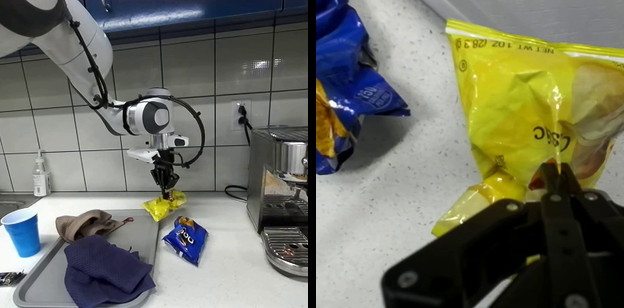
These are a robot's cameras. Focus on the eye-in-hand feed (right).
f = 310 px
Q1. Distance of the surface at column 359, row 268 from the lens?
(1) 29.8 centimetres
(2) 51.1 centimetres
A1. (1) 29.8 centimetres

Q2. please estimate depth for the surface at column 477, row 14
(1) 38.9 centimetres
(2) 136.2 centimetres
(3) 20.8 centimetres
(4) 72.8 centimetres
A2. (3) 20.8 centimetres

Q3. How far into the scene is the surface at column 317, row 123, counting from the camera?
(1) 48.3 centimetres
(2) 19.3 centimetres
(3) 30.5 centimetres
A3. (2) 19.3 centimetres

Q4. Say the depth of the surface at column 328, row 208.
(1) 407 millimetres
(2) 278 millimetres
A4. (2) 278 millimetres

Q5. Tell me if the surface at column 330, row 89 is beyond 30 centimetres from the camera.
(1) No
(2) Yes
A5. (1) No

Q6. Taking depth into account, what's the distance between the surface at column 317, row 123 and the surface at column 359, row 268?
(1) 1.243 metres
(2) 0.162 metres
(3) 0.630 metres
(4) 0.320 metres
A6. (2) 0.162 metres

